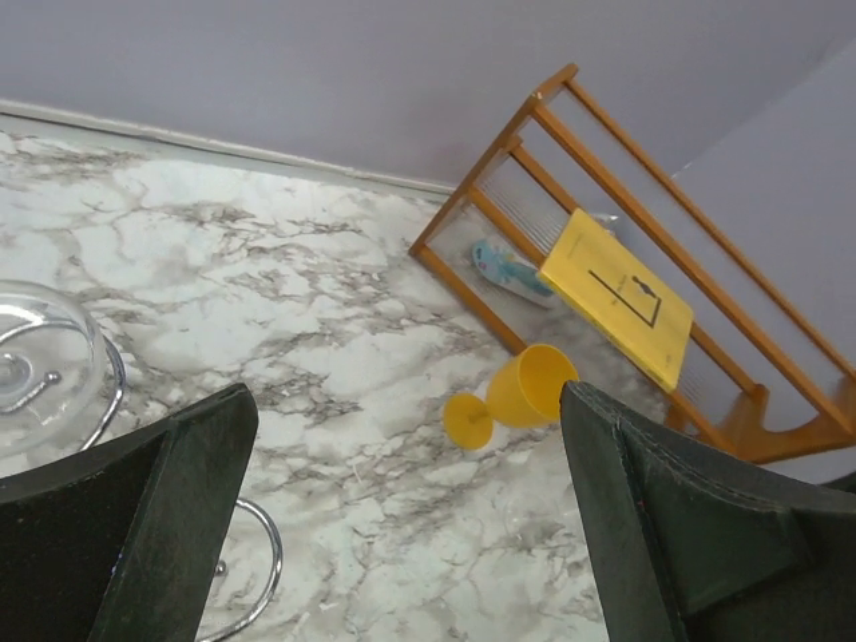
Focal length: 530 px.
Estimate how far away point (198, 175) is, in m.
0.645
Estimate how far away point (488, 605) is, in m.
0.589
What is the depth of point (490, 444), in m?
0.676
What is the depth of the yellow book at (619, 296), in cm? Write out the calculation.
Real size ≈ 21.5 cm
Edge pixels: (557, 240), (684, 355)
Apparent size = √((684 - 557)² + (355 - 240)²) = 171 px
Depth = focal length × real size / apparent size = 530 × 21.5 / 171 = 66.6 cm
